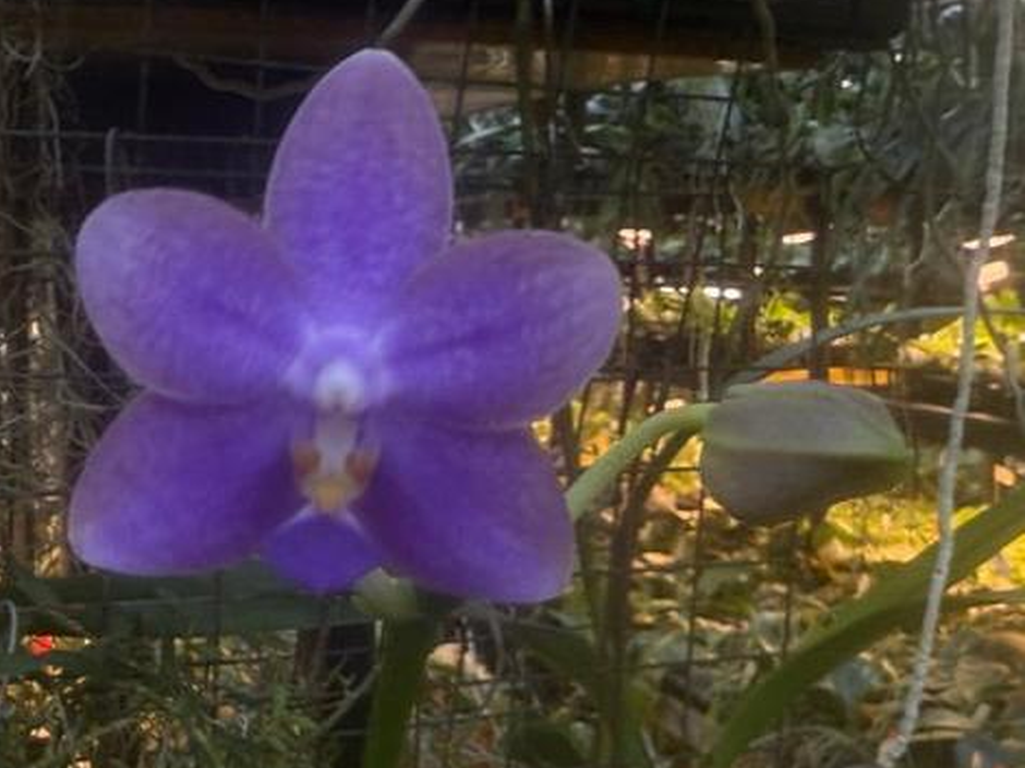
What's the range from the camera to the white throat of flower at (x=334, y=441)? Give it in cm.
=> 28.0 centimeters
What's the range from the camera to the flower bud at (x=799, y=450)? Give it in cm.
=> 31.4 centimeters
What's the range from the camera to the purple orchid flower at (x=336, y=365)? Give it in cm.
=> 27.9 centimeters
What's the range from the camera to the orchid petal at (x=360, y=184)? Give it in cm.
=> 28.5 centimeters
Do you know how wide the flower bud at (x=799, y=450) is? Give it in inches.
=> 0.6 inches
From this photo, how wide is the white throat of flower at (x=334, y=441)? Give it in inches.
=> 0.4 inches
